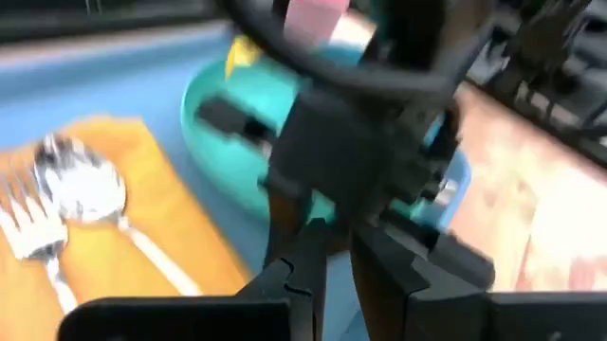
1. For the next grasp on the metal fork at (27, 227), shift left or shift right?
Left.
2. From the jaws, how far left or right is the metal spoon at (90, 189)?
15.4 cm to the left.
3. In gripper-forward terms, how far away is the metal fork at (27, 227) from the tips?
Around 5.7 cm.
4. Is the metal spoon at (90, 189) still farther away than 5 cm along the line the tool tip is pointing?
Yep.
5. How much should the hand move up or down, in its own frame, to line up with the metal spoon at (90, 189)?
2.4 cm down.
